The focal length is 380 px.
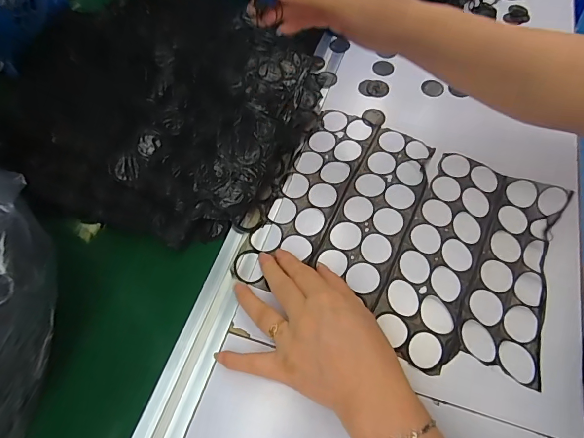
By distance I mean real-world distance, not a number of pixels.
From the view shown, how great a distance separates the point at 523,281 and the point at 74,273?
0.455 m

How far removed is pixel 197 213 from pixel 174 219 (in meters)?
0.021

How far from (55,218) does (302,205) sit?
258mm

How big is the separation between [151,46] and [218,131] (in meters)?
0.164

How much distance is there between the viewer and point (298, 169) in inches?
16.75

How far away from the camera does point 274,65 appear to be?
45.0 centimetres

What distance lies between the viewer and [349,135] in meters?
0.441

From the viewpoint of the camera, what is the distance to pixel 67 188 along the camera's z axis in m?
0.421

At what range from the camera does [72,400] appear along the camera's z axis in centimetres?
41.8

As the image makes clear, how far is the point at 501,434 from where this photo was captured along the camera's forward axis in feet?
0.973

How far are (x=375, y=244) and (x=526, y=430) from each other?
0.625ft

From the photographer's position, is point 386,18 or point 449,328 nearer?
point 386,18

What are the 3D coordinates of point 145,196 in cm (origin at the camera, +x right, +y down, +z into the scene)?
(-14.6, -2.5, 40.4)

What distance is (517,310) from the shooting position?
0.333 meters

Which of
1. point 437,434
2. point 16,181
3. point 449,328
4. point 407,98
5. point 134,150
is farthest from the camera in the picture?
point 407,98

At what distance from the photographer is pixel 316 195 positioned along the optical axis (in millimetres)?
406

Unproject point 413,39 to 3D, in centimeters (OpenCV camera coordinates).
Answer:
(10.3, -15.2, 30.7)

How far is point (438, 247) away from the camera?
0.368 metres

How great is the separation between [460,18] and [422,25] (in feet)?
0.110

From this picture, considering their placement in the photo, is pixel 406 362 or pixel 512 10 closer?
pixel 406 362

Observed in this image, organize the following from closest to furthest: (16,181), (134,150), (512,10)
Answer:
(16,181), (134,150), (512,10)

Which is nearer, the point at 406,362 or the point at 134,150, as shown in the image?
the point at 406,362

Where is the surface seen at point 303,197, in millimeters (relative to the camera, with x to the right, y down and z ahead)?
(14, -24, 408)
